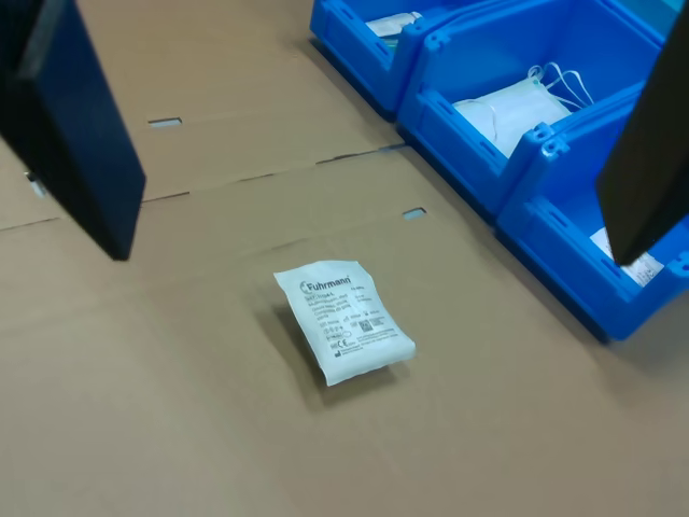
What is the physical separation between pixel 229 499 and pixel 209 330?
4.38 inches

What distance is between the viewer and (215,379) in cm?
40.8

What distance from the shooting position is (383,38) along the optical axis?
2.427ft

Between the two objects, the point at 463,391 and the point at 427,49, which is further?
the point at 427,49

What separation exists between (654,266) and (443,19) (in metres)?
0.294

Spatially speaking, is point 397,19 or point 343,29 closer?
point 343,29

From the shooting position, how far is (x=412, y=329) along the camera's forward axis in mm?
497

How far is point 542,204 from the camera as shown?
567 mm

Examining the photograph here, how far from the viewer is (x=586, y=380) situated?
52.7 centimetres

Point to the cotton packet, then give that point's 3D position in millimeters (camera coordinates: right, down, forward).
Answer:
(345,321), at (-2, 42, 436)

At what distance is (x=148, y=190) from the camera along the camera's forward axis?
0.495 m

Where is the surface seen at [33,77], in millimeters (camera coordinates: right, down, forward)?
(-37, -21, 79)

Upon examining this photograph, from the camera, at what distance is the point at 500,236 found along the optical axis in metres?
0.611

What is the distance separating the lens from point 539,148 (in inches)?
21.09

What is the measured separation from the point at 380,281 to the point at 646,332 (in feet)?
0.850

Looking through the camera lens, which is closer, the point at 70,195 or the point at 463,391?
the point at 70,195

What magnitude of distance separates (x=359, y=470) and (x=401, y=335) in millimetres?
93

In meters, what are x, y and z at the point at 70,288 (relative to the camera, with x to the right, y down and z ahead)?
(-0.171, 0.019, 0.415)
